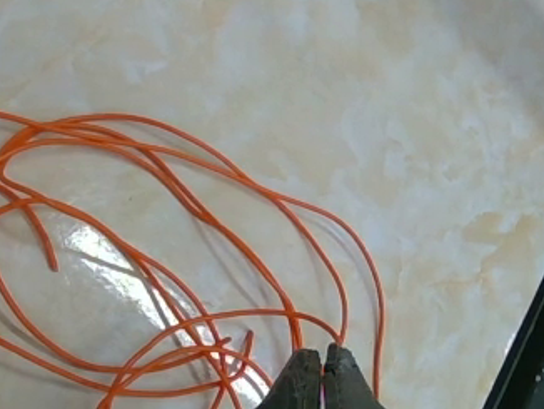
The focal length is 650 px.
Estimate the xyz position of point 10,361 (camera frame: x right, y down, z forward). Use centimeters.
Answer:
(-7.7, 4.7, 19.4)

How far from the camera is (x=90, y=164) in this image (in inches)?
8.83

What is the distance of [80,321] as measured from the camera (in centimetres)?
20.7

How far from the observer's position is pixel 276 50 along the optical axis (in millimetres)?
275

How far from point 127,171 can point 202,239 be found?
0.034 metres

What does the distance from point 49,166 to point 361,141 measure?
0.128 meters

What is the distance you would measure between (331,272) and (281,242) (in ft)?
0.079

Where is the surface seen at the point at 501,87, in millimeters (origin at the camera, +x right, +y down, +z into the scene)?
(119, -60, 337)

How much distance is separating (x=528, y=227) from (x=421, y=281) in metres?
0.079

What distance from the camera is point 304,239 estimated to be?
0.834 ft

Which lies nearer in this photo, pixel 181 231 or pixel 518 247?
pixel 181 231

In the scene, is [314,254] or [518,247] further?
[518,247]

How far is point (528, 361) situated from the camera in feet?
0.962

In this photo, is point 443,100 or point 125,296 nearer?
point 125,296

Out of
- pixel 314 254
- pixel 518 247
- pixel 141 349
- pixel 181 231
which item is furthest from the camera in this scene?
pixel 518 247

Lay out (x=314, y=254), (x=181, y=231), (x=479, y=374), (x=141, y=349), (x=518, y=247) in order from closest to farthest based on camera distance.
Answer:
(x=141, y=349), (x=181, y=231), (x=314, y=254), (x=479, y=374), (x=518, y=247)

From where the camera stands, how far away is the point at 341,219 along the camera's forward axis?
26.5 centimetres

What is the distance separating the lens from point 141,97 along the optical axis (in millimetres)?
240

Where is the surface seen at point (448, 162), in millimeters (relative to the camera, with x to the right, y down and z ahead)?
(82, -19, 304)

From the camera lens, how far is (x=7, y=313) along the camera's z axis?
0.650 feet

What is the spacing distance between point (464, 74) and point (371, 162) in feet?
0.275

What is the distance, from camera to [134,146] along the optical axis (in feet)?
0.760

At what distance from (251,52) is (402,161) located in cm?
8.1
